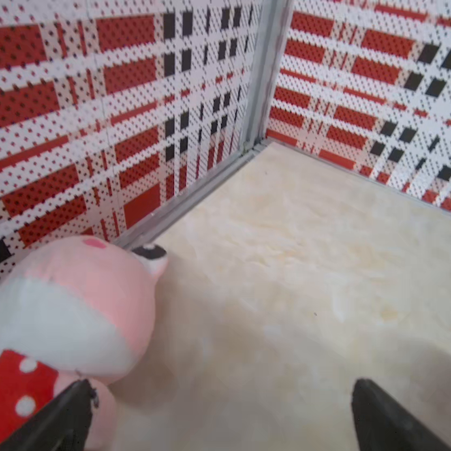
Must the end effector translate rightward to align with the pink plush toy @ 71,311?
no

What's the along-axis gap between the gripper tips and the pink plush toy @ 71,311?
approx. 59 millimetres

